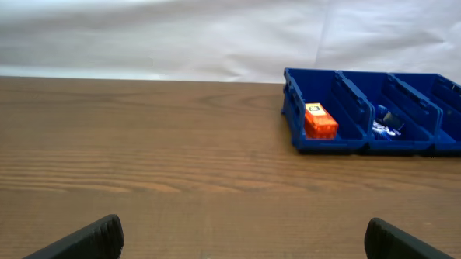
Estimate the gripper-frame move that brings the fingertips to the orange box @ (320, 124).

Right by 0.103 metres, down by 0.072 metres and forward by 0.281 metres.

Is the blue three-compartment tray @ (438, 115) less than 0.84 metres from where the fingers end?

Yes.

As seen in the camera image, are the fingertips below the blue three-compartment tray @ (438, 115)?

Yes.

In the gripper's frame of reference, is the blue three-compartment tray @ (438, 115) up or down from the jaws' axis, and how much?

Down by 0.053 metres.

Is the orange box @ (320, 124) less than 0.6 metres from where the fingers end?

Yes.

